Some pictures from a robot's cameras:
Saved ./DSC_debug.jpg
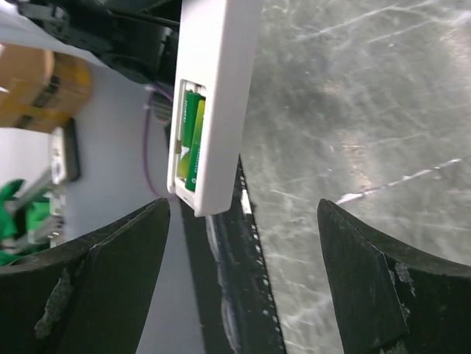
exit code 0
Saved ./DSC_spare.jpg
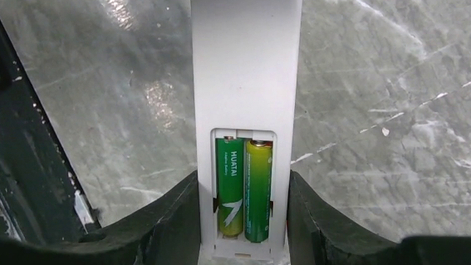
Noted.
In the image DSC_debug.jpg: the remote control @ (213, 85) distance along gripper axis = 2.5 cm
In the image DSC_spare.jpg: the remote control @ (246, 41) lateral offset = right by 0.2 cm
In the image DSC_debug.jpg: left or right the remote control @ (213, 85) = left
